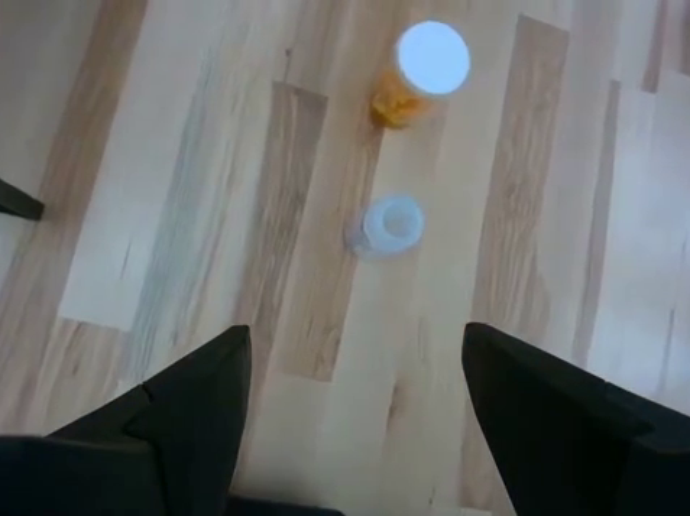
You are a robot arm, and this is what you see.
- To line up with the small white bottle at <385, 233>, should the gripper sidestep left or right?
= right
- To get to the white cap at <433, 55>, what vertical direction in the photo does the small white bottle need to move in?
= up
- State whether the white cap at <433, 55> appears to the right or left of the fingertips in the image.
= right
